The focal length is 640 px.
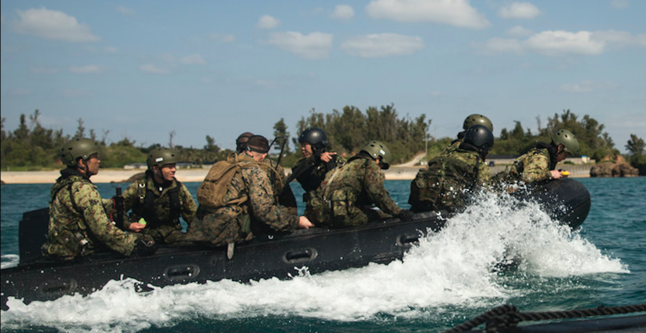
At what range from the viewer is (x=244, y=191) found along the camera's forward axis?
7988 mm

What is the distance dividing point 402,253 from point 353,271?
0.76 metres

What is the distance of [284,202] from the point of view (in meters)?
9.30

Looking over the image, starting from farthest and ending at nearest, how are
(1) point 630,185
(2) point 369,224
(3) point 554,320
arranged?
(1) point 630,185, (2) point 369,224, (3) point 554,320

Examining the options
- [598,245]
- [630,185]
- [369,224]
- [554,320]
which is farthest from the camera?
[630,185]

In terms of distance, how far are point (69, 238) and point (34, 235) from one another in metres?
1.09

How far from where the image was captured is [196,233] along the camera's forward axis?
7.92 metres

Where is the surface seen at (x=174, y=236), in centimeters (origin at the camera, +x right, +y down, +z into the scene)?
(-201, 94, 855)

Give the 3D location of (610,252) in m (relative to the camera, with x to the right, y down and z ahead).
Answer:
(5.23, 1.56, 11.57)

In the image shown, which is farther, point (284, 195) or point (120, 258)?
point (284, 195)

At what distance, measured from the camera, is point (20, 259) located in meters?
8.12

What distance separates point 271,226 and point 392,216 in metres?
1.89

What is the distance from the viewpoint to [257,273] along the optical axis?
8242 mm

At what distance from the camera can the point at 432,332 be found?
21.5 ft

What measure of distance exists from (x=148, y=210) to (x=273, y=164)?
180 centimetres

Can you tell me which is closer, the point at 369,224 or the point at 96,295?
the point at 96,295

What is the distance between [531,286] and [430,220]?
63.4 inches

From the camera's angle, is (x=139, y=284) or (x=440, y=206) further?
(x=440, y=206)

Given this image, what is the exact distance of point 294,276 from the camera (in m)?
8.34

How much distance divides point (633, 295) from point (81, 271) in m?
6.86

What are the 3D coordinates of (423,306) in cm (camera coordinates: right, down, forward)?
(118, 164, 746)

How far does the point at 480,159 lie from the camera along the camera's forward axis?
30.8ft

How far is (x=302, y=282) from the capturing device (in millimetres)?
8148
